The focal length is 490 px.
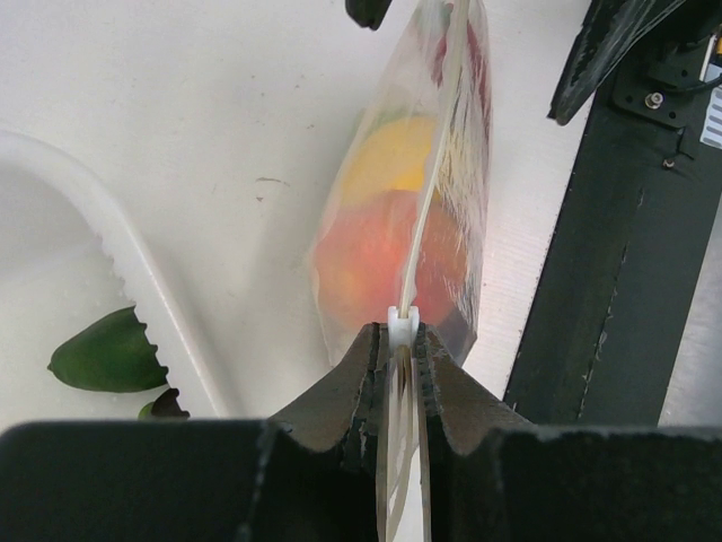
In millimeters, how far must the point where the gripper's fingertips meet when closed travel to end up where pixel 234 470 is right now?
117

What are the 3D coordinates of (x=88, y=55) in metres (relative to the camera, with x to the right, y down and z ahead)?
(-0.217, -0.172, 0.414)

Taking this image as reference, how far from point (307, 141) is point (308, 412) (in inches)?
13.65

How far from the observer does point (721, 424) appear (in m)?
0.374

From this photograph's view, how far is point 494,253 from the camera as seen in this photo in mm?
389

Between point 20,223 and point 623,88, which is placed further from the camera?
point 623,88

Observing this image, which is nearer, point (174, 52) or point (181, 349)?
point (181, 349)

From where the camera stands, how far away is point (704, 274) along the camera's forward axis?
0.386 meters

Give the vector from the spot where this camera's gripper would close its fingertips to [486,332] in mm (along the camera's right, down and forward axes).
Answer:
(87, 27, 234)

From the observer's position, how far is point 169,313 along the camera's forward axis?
244 millimetres

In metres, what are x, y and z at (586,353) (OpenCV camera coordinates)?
(0.181, 0.068, 0.380)

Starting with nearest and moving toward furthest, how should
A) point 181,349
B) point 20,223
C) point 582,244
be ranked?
point 181,349 → point 20,223 → point 582,244

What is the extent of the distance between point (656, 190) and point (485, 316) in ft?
0.600

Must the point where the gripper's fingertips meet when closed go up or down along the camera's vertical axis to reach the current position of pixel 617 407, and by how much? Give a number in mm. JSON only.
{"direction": "down", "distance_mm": 88}

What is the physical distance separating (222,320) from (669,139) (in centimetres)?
39.9

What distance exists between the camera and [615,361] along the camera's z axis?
379 mm

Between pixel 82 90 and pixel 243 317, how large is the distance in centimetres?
22.2

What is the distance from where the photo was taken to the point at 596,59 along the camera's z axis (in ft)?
0.405

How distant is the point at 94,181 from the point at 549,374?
1.091 ft

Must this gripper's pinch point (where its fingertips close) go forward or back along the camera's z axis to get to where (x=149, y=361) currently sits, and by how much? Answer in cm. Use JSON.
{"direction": "forward", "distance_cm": 18.7}

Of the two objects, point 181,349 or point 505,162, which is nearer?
point 181,349

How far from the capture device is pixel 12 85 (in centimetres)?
41.3

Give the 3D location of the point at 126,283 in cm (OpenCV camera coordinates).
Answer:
(-11.2, 0.7, 24.7)

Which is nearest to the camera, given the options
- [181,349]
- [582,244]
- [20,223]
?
[181,349]

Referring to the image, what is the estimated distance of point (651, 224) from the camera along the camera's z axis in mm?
389

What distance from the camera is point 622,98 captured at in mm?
395

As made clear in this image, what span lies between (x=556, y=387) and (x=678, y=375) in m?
0.105
